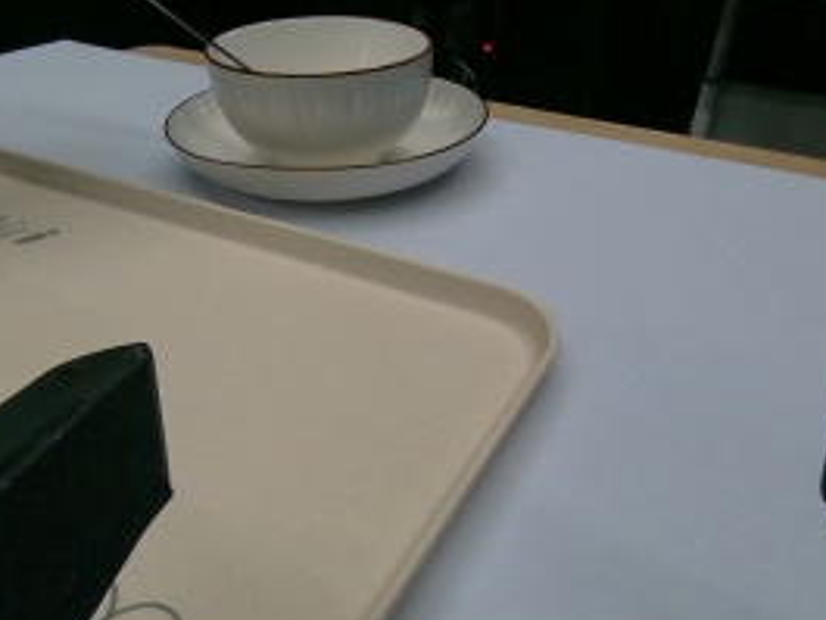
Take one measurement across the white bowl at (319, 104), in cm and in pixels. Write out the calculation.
True size ~ 10.1 cm
Edges: (213, 90), (425, 90)
Size in pixels = 425 - 213 = 212 px
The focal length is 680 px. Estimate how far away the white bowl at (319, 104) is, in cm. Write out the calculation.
Distance from the camera = focal length * true size / size in pixels = 680 * 10.1 / 212 = 32.4 cm
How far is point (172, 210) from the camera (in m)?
0.327
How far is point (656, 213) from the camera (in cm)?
34.8
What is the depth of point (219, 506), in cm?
19.1
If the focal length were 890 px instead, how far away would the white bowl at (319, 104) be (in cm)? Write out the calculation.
Distance from the camera = focal length * true size / size in pixels = 890 * 10.1 / 212 = 42.4 cm
